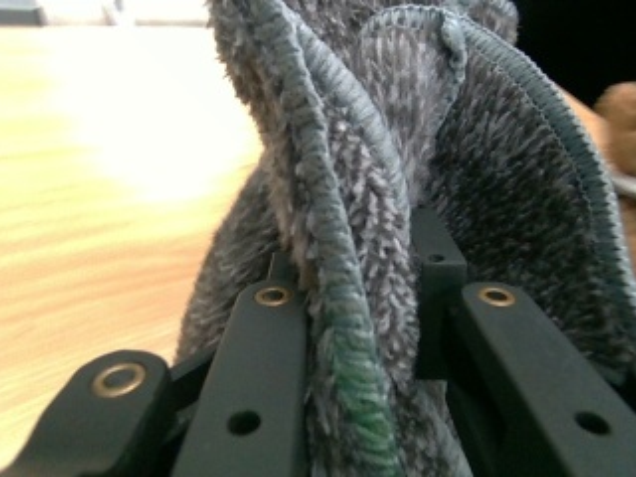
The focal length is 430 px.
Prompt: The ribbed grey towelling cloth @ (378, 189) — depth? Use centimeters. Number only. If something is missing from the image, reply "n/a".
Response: 8.0

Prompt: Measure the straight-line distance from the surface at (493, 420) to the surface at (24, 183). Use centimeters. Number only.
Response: 28.6

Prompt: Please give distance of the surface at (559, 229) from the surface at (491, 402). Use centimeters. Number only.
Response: 7.7

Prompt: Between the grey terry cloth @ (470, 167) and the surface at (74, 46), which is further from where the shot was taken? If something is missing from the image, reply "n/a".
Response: surface at (74, 46)

